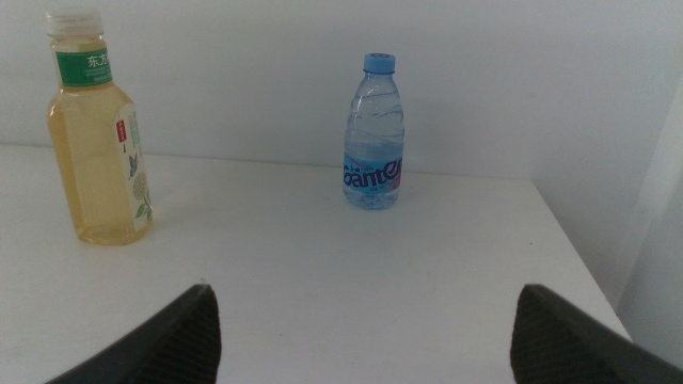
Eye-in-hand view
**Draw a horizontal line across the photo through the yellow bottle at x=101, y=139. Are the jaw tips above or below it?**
below

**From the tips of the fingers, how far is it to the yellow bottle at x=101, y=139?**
0.360 meters

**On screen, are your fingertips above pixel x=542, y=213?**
no

